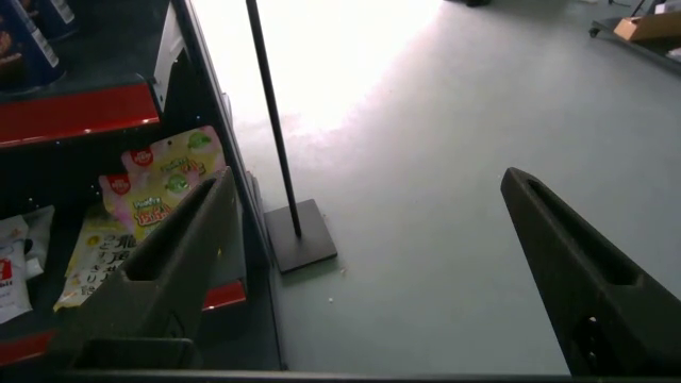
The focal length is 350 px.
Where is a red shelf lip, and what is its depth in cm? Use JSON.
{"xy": [40, 120], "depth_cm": 35.1}
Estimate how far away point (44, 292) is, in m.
0.659
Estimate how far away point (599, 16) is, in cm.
280.7
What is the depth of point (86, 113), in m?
0.358
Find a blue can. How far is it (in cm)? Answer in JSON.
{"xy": [32, 68], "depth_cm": 34.1}
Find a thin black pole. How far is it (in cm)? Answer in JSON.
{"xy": [278, 134], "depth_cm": 100.8}
